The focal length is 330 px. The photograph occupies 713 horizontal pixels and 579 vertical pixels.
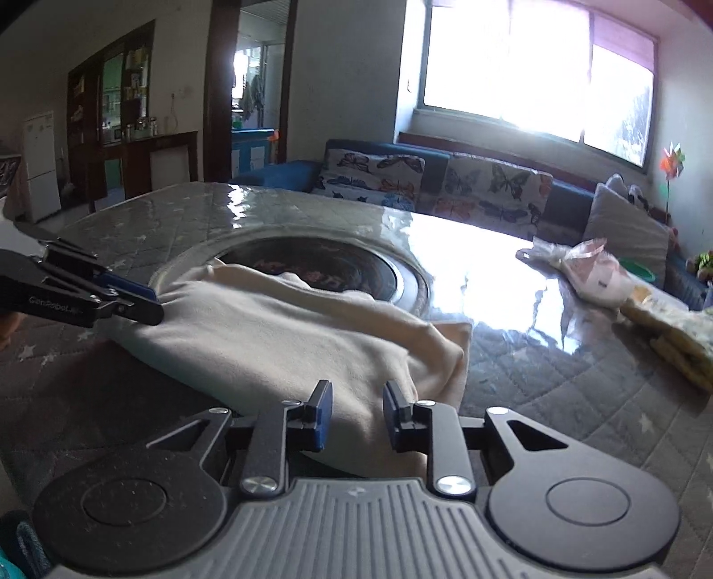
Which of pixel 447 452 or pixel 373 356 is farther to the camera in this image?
pixel 373 356

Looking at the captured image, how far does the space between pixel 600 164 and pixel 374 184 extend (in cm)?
184.0

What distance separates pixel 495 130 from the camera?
2079 millimetres

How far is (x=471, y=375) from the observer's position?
24.3 cm

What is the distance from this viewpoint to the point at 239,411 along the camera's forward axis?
0.586 feet

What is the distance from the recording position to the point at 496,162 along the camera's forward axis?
61.56 inches

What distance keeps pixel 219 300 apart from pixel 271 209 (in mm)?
372

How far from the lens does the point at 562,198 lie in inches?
60.34

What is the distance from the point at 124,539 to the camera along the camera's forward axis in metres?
0.034

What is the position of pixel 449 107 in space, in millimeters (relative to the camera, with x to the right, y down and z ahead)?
(762, -1634, 2257)

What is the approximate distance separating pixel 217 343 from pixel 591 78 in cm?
308.2

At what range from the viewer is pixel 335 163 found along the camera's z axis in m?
1.843

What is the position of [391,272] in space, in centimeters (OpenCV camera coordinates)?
(4.3, -4.3, 39.3)

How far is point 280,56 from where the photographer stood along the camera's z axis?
318.4 cm

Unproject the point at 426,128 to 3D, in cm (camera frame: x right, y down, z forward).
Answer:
(54.3, -138.3, 223.6)

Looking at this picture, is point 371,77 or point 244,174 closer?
point 244,174

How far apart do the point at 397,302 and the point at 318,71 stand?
2.155m

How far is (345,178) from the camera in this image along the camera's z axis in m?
1.792

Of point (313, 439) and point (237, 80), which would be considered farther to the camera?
point (237, 80)

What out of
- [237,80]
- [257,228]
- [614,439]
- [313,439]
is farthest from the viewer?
[237,80]

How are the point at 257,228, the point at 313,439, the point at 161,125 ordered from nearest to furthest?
the point at 313,439 → the point at 257,228 → the point at 161,125

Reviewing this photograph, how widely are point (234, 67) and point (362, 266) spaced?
9.511 ft

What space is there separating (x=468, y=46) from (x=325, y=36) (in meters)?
1.187
